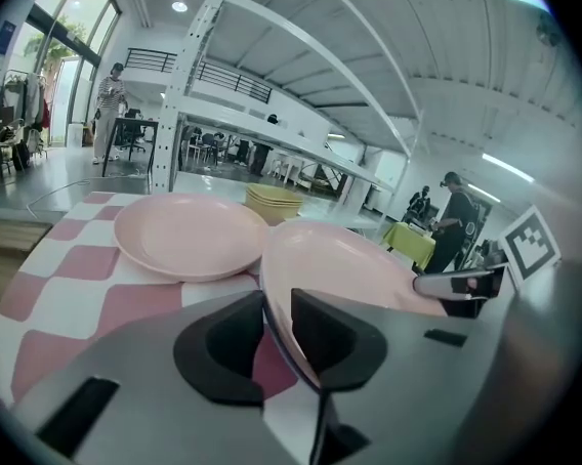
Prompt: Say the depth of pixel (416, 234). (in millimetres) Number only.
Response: 1807

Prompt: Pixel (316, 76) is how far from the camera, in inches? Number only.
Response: 24.1

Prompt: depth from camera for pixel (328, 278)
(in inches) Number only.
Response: 7.8

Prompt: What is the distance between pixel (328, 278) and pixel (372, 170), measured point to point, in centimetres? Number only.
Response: 205.7

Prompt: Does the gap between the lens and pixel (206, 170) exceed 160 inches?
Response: No.

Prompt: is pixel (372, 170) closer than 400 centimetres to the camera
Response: Yes.

